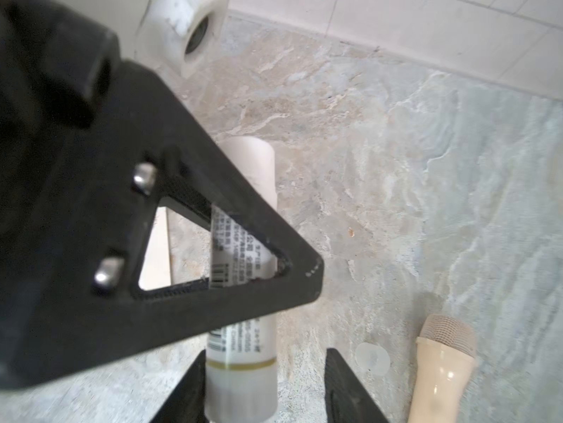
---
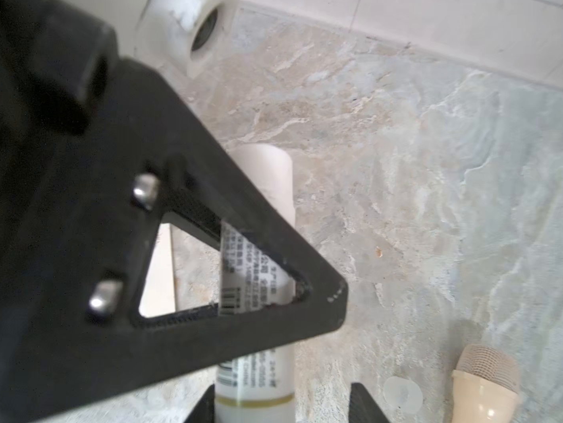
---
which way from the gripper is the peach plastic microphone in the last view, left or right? Right.
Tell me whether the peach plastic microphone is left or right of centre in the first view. Right.
